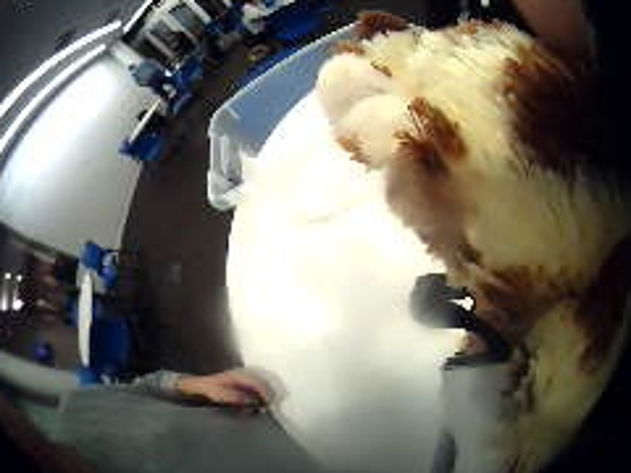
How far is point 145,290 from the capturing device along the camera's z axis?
2085 millimetres

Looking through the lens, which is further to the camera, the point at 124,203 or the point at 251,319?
the point at 124,203

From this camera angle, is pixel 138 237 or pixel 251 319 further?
pixel 138 237

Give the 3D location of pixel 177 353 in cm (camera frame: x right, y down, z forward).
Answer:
(-140.3, 128.3, 170.7)

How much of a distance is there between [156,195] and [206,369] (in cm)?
240.4

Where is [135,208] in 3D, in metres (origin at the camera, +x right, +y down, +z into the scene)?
(-3.048, -0.378, 2.666)

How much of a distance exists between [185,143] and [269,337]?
309.7 cm

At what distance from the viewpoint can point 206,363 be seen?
5.097ft

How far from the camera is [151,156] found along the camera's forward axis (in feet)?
6.65

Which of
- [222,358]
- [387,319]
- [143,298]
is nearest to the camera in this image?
[387,319]

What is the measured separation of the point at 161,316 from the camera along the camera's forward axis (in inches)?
74.24

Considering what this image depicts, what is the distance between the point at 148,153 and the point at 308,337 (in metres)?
2.97

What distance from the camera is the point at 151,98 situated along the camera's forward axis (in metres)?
2.58

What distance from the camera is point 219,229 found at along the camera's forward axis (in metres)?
1.75

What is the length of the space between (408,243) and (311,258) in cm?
17.9

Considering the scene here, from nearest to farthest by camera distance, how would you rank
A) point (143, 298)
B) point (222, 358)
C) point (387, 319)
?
point (387, 319), point (222, 358), point (143, 298)

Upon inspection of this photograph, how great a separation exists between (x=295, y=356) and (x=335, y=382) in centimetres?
8.5

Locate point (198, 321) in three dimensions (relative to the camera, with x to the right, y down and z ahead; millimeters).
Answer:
(-1066, 829, 1664)

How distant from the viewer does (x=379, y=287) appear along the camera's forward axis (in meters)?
0.34

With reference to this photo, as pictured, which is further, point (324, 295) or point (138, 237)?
point (138, 237)

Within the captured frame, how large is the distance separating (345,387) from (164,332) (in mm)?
2449

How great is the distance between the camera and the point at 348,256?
0.37m

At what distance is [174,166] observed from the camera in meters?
2.35
